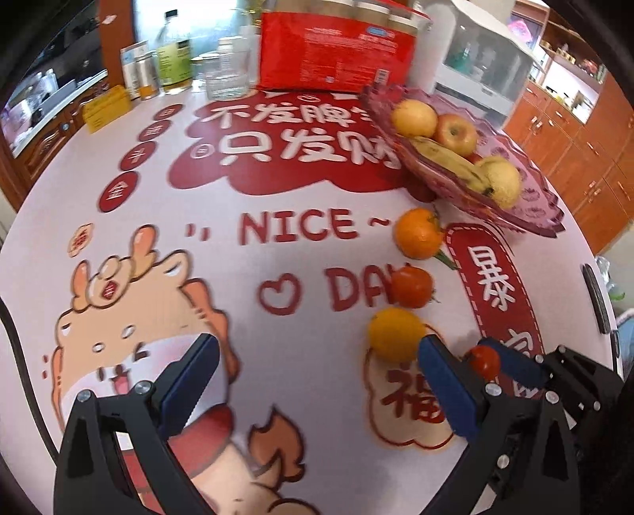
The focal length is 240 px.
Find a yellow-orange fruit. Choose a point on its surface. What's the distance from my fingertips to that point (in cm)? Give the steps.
Where the fingertips would meet: at (315, 332), depth ~ 13.1 cm
Yellow-orange fruit: at (396, 335), depth ~ 12.6 cm
Forward = object depth - fingertip depth = 12.6 - 13.1 = -0.5 cm
Right of the fingertips ~ 4.5 cm
Down from the fingertips ~ 0.2 cm
Straight-line distance = sqrt(forward**2 + right**2 + down**2) = sqrt((-0.5)**2 + 4.5**2 + 0.2**2) = 4.5 cm
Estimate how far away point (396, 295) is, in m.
0.154
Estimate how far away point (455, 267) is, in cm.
18.8
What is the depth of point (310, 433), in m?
0.116
